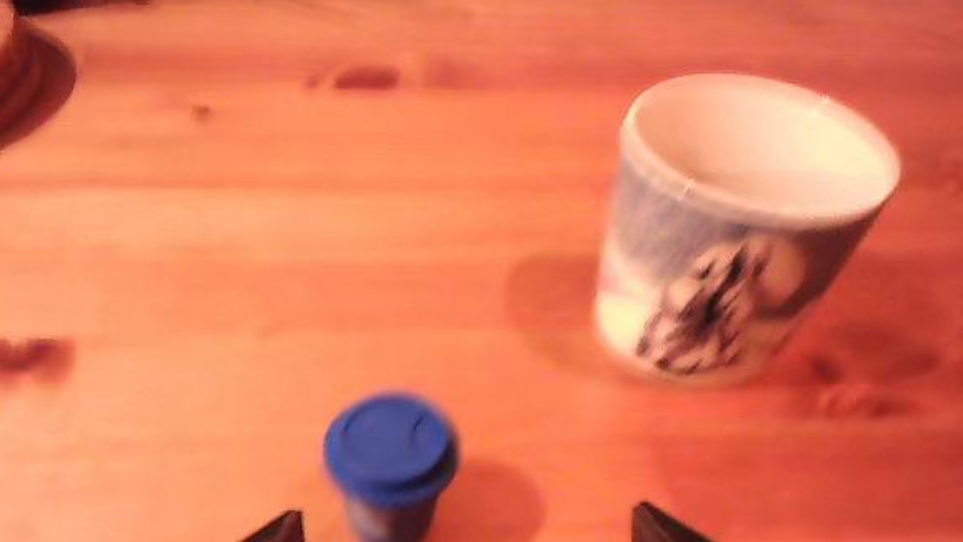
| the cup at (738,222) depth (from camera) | 218 millimeters |
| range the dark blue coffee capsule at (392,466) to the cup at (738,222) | 124 millimeters |
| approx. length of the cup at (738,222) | 106 millimeters |
